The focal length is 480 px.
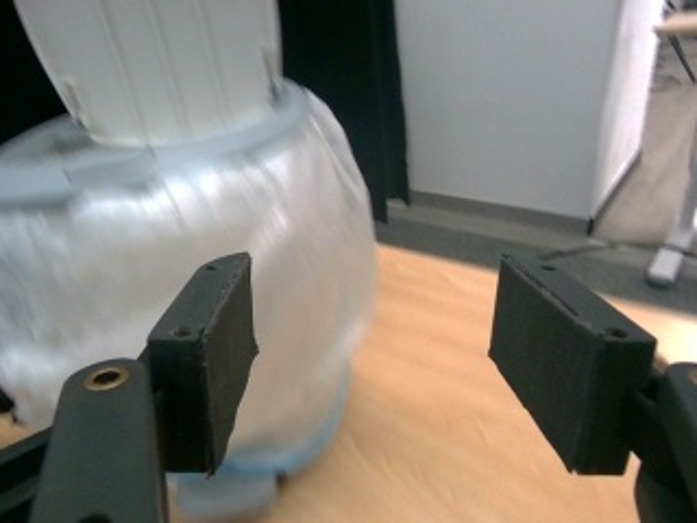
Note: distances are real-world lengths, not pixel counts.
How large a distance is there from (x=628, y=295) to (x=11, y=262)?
5.111ft

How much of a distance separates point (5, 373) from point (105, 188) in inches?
4.57

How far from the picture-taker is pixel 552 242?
172.5 centimetres

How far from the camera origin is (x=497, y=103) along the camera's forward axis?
1.688 m

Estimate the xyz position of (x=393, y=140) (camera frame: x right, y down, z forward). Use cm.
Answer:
(18.0, -49.3, 194.0)

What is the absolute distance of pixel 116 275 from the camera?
0.207 metres

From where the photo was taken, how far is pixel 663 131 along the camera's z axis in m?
2.456

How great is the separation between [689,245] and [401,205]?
1.065m

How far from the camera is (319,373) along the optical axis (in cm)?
29.0

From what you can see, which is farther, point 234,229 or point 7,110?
point 7,110

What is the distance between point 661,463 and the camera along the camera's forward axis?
6.7 centimetres

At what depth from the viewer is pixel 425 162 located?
6.527ft

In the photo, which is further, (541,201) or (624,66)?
(541,201)

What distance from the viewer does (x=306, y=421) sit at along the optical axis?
0.315 m

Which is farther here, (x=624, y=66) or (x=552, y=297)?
(x=624, y=66)

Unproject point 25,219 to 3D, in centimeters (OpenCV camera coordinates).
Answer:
(-14.7, -1.9, 20.9)

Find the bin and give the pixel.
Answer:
(166, 295)

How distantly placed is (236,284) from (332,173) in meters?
0.176
